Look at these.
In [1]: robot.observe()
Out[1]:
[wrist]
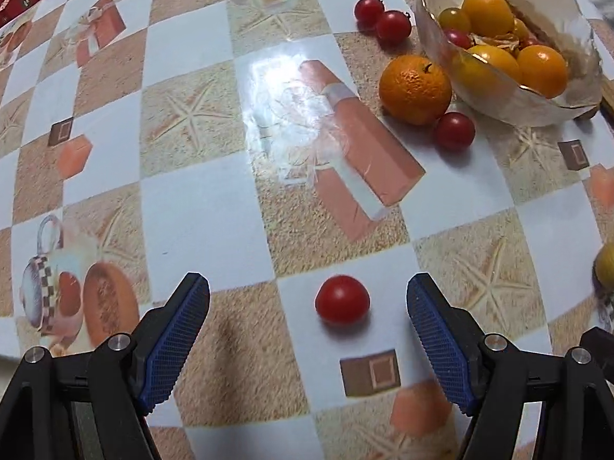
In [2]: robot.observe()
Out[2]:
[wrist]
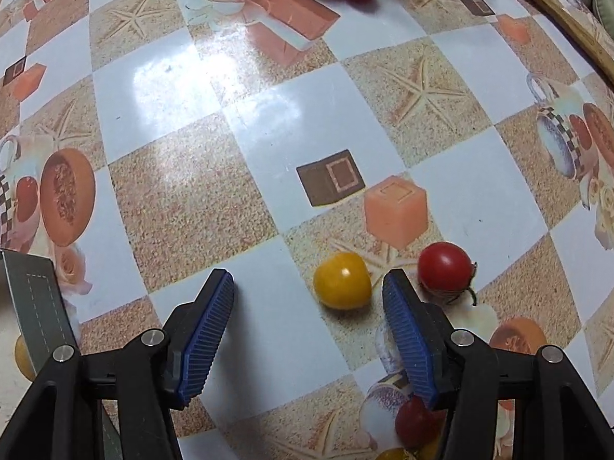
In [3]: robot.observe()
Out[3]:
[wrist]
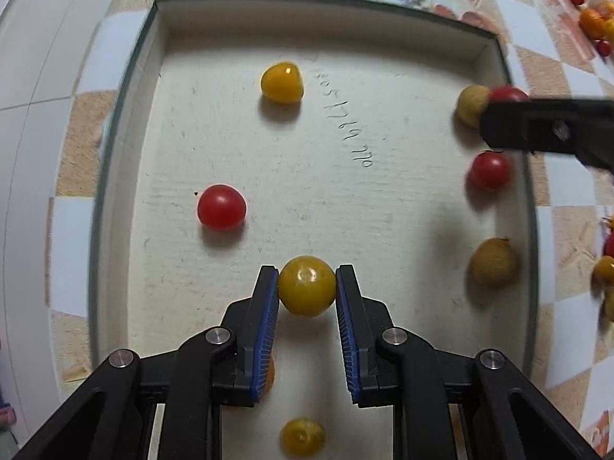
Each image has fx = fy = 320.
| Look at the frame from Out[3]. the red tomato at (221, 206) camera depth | 13.5cm |
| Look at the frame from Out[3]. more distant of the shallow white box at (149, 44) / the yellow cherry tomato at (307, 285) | The shallow white box |
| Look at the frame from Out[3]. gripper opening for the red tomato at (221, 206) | 2.3cm |
